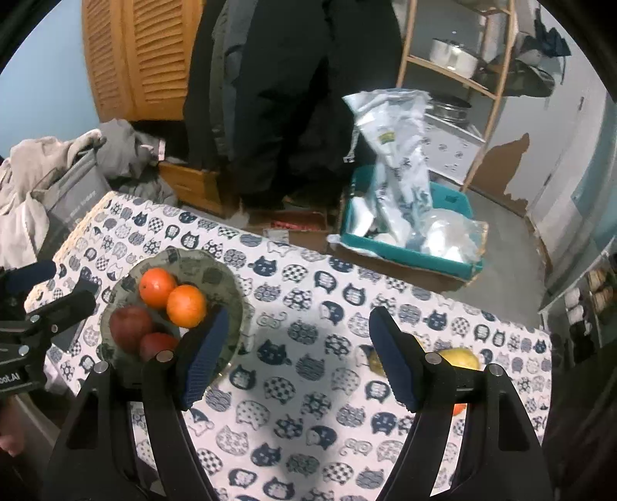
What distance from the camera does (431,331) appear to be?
0.330m

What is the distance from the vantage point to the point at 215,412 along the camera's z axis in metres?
0.241

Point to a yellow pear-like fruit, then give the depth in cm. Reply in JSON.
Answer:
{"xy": [461, 358], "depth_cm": 25.4}

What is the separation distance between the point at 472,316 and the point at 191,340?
0.437m

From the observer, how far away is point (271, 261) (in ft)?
1.287

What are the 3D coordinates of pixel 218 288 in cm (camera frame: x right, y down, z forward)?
(-12.9, 6.4, 36.9)

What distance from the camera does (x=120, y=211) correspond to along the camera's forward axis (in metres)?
0.447

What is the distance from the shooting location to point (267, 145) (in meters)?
0.500

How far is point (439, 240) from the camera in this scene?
47.1 cm

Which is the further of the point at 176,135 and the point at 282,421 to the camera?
the point at 176,135

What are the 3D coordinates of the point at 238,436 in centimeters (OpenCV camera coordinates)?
(-7.2, 22.7, 21.6)

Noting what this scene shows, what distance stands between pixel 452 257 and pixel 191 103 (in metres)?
0.748

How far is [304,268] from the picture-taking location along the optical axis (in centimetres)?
37.7

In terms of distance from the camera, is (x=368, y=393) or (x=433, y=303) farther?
(x=433, y=303)

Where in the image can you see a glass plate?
(216, 277)

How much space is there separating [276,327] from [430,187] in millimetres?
570

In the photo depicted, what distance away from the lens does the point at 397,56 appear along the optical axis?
0.448m

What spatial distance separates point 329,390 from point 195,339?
0.258m
